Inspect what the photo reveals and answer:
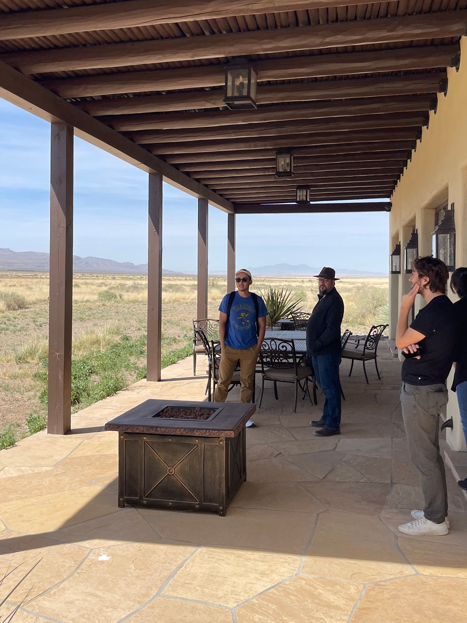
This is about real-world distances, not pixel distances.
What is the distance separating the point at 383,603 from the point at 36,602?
1605mm

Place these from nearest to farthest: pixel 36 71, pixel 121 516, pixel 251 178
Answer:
pixel 121 516, pixel 36 71, pixel 251 178

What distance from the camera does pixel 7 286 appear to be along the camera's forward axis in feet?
138

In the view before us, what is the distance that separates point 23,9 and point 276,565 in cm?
392

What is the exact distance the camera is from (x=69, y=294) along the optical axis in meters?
5.66

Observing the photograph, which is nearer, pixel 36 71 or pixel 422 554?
pixel 422 554

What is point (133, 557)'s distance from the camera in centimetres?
315

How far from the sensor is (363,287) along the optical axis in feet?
156

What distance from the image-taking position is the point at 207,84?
5.05 metres

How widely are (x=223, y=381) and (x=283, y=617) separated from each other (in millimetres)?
3043

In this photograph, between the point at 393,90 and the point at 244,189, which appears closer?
the point at 393,90

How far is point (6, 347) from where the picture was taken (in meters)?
13.8

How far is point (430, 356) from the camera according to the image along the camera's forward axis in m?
3.23

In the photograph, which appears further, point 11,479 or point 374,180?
point 374,180

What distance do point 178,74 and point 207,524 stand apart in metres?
3.74

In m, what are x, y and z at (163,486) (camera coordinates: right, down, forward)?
(-0.46, 1.14, 3.80)

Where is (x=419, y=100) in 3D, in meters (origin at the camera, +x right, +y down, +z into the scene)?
(1.95, -2.21, 5.86)

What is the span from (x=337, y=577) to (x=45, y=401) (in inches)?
221

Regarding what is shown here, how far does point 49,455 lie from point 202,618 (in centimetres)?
277

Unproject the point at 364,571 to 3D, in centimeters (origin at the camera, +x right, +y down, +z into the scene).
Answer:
(67, 133, 303)

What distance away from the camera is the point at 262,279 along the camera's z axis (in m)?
70.4

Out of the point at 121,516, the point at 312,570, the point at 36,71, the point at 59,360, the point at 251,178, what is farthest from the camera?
the point at 251,178

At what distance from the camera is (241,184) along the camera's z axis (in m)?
10.5
